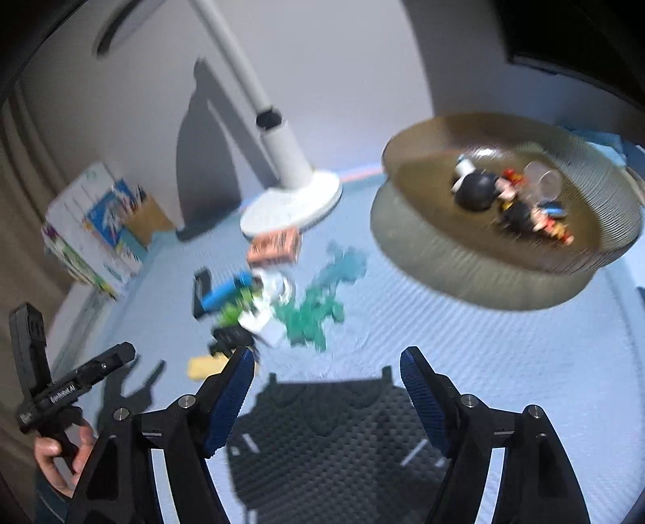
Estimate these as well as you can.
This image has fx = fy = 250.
Query: How far is the point at (348, 162) from where the picture was taken? No need to be exact.
Result: 377 mm
Query: How far is the point at (156, 127) from where the picture was taken? No need to be exact.
Result: 336 mm
Query: How far is the point at (435, 368) from where the picture was taken? No need to be exact.
Result: 146 mm
Query: How far is the point at (354, 201) from where the picture was taken? No need to be exact.
Result: 300 mm
Query: How far is the point at (414, 242) from where the picture was taken? No need to be exact.
Result: 223 mm
Query: How far is the point at (308, 217) from where the picture was taken? No need to be exact.
Result: 288 mm
Query: Could you check if the point at (316, 420) is closer to the camera than 200 mm? (Y/N)
Result: Y
